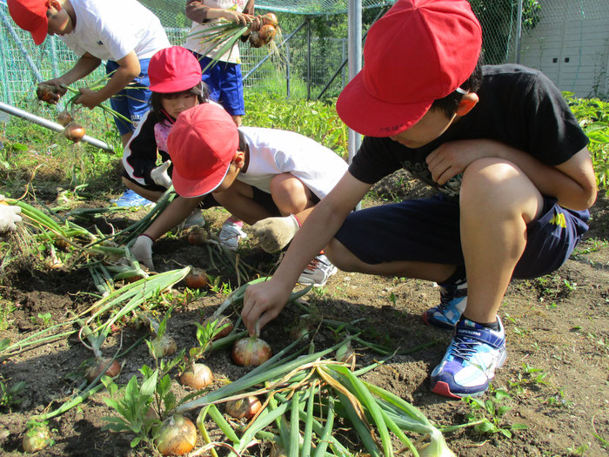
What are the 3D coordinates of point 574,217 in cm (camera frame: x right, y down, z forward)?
(86, -4, 150)

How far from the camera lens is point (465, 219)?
1271 millimetres

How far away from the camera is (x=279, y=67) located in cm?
341

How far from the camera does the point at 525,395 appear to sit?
4.19ft

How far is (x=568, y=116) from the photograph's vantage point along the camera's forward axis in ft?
4.05

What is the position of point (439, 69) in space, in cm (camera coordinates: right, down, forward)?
(29, -34, 102)

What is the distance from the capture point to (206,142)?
1.69 m

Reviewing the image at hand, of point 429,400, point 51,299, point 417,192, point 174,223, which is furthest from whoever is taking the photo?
point 417,192

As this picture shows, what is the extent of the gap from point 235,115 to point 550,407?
96.4 inches

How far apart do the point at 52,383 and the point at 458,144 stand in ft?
4.35

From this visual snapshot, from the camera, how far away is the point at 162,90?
221 cm

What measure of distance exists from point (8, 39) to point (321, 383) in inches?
226

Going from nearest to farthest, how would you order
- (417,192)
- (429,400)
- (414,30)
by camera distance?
(414,30)
(429,400)
(417,192)

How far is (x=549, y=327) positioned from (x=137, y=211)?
2213 mm

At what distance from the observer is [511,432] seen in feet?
3.80

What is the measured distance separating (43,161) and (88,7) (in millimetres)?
1149

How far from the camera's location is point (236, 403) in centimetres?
116

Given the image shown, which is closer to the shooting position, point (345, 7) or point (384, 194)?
point (384, 194)

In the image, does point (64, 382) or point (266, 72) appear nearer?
point (64, 382)

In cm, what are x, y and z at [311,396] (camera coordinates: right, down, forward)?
(2, 39, 110)

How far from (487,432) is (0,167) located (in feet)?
12.0

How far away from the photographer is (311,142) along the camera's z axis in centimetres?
226

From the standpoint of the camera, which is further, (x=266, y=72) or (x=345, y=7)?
(x=345, y=7)
